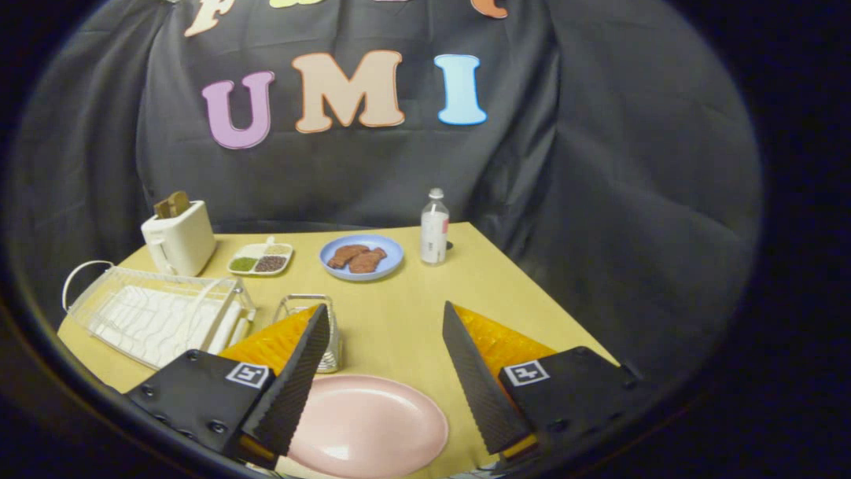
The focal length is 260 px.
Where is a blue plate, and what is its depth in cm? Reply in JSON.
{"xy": [371, 241], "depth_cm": 70.0}
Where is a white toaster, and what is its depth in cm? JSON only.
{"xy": [178, 237], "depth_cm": 46.1}
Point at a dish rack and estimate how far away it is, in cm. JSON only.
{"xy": [207, 314], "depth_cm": 37.2}
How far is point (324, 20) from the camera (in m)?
0.63
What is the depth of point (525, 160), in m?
0.86
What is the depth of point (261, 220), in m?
0.88
